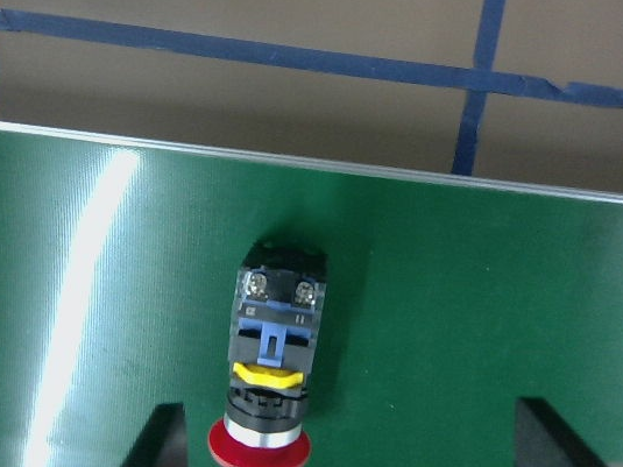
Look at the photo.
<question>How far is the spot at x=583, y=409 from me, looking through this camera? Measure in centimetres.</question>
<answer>21.8</answer>
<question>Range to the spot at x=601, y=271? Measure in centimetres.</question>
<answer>20.6</answer>
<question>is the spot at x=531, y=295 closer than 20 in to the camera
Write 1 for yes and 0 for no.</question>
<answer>1</answer>
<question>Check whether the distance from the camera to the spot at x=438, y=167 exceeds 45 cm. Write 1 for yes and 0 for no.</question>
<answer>0</answer>
